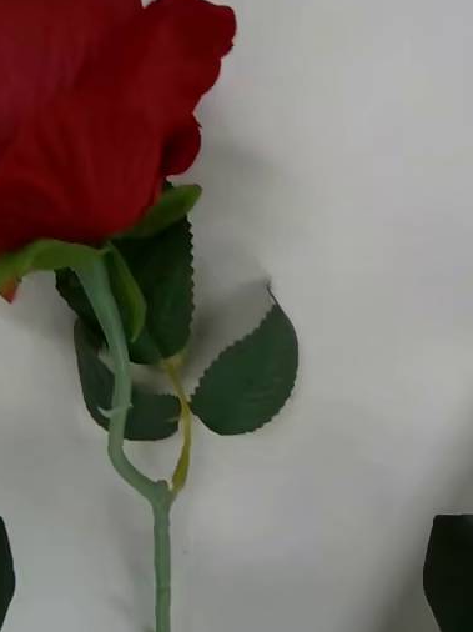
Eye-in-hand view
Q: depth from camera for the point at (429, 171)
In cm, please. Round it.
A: 16 centimeters.
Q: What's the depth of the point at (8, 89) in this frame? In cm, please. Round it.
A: 8 centimeters.
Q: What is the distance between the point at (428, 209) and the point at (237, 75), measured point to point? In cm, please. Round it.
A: 7 centimeters.
